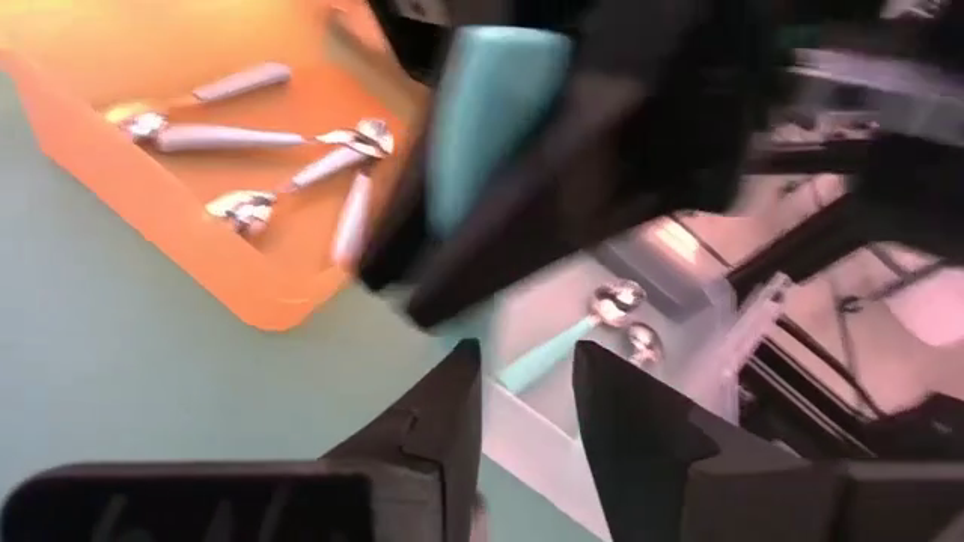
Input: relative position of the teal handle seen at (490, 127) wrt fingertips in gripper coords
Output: It needs 0.9 centimeters to the left, 5.0 centimeters up and 0.4 centimeters back.
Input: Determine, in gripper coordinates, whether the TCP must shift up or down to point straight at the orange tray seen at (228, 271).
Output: To aim directly at the orange tray seen at (228, 271), the end effector must shift, in its own frame, down.
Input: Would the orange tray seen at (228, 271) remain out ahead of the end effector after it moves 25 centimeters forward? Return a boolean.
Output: False
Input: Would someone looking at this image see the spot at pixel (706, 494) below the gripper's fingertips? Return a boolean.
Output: True.
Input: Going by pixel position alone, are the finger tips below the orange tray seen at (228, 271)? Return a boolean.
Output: True.
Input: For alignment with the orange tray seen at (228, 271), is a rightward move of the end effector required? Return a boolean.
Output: False
